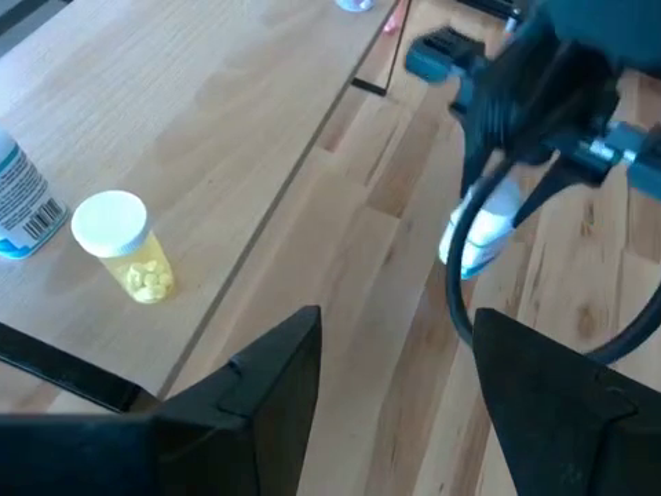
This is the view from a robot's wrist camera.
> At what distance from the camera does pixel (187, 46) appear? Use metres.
about 0.305 metres
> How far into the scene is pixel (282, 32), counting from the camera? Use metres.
about 0.318 metres
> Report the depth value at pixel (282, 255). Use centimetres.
about 40.2 centimetres
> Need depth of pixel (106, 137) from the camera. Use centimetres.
about 26.7 centimetres
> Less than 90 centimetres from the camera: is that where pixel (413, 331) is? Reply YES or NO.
YES
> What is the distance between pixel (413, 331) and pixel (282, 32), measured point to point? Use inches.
about 10.0 inches
